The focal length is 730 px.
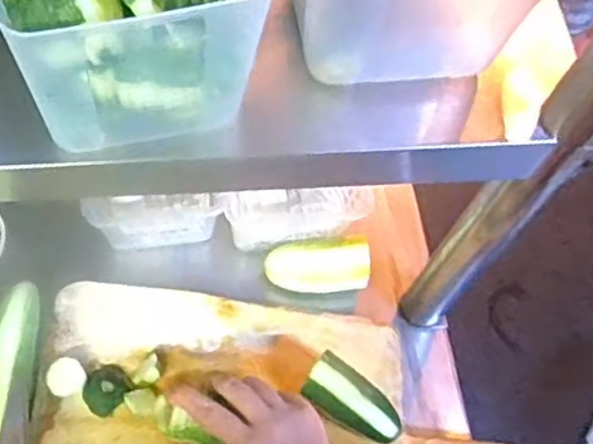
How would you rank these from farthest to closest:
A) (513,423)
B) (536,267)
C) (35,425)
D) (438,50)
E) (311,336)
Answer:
(536,267)
(513,423)
(311,336)
(35,425)
(438,50)

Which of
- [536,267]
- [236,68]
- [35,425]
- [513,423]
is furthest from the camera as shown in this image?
[536,267]

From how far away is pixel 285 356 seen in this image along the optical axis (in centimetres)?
64.0

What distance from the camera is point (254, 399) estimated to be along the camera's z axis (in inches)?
21.24

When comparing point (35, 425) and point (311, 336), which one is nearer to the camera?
point (35, 425)

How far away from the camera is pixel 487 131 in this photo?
17.24 inches

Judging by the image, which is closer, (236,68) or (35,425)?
(236,68)

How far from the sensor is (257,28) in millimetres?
344

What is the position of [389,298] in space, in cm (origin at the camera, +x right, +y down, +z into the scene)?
(8.0, 7.2, 70.3)

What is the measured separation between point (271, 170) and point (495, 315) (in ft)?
1.359

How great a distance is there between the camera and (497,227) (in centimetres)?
55.5

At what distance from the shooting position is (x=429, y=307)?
2.183ft

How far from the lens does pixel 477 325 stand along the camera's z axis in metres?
0.788

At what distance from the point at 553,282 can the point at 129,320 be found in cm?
49.8

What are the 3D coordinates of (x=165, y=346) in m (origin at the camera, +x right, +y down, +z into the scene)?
(-0.119, 0.111, 0.631)

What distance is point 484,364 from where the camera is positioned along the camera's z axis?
77.1 cm

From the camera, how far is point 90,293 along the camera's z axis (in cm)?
64.0

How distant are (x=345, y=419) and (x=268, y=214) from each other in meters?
0.201

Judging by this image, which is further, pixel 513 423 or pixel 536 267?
pixel 536 267

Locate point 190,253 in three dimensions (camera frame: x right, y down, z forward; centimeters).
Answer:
(-11.2, 3.2, 73.5)

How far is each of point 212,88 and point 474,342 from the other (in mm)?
502

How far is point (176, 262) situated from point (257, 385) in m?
0.206

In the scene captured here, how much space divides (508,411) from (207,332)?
0.315m
